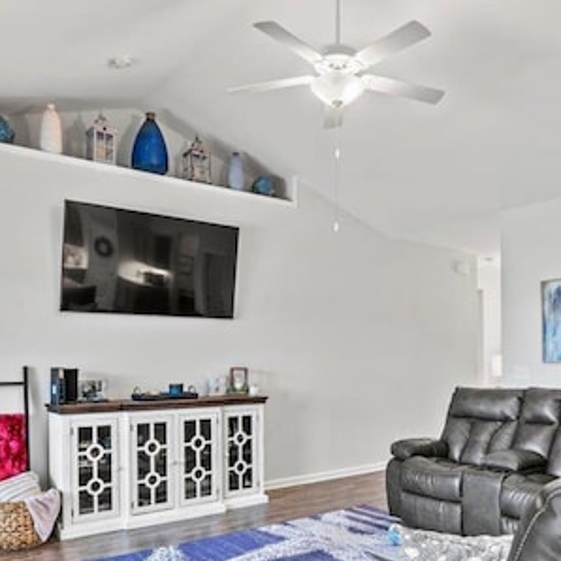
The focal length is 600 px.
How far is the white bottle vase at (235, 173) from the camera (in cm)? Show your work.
Opposite edges: (236, 151), (236, 190)
Actual size ≈ 35.4 cm
Size in the image = 190 - 151 = 39 px
Distance = focal length × actual size / size in the image = 600 × 35.4 / 39 = 544.6 cm
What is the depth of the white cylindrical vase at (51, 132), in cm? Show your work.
Opposite edges: (51, 103), (51, 153)
Actual size ≈ 36.9 cm
Size in the image = 153 - 103 = 50 px
Distance = focal length × actual size / size in the image = 600 × 36.9 / 50 = 442.8 cm
